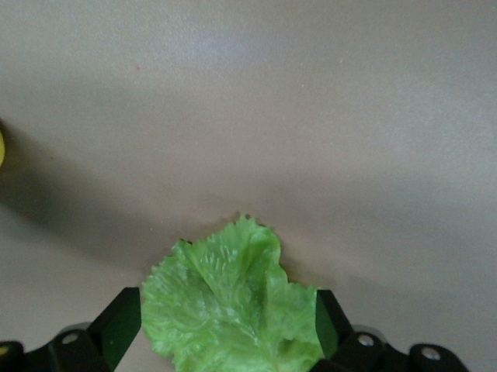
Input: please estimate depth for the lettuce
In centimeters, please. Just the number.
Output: 18
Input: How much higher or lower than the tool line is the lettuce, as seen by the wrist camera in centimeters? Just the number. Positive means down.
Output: +2
